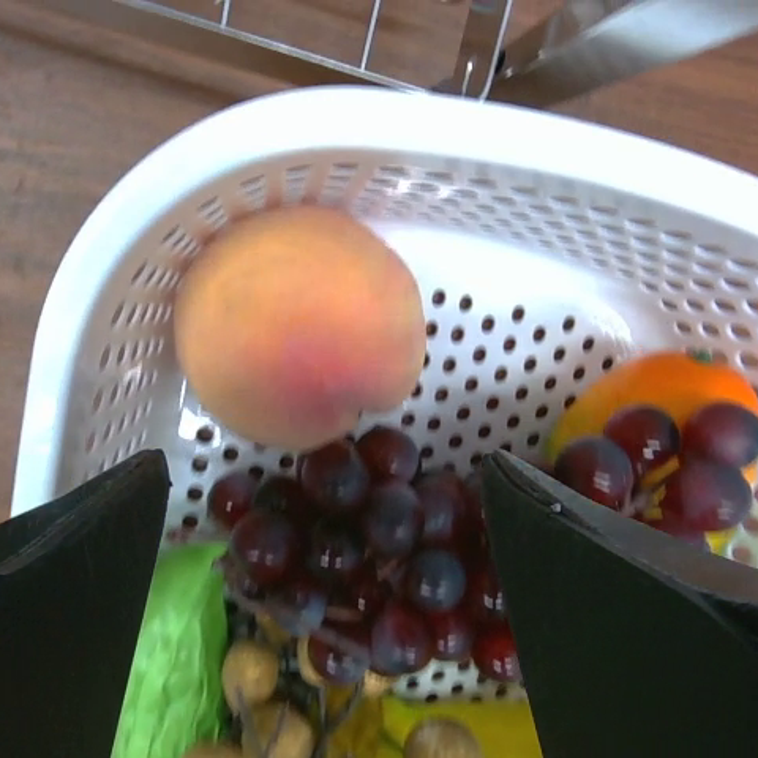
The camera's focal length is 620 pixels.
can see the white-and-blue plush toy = No
pixel of the basket = (79, 315)
the peach near (297, 326) real width (cm) = 6.5
